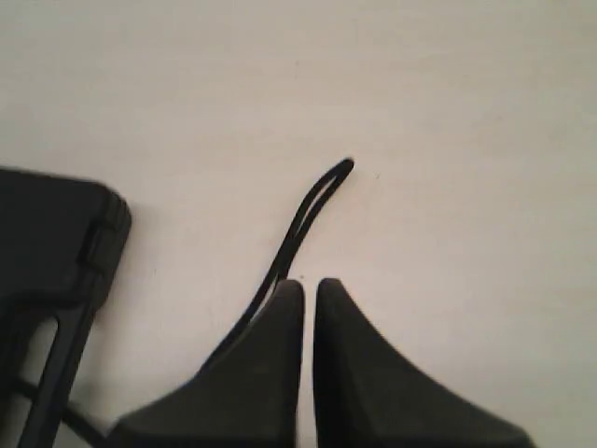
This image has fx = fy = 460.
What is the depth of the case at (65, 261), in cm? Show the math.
True span ≈ 13.5 cm
Opposite edges: (65, 177), (65, 406)
Span in pixels = 406 − 177 = 229 px
Distance = focal length × true span ÷ span in pixels = 460 × 13.5 ÷ 229 = 27.1 cm
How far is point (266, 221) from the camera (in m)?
0.35
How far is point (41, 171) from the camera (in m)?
0.36
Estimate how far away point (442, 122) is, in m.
0.39
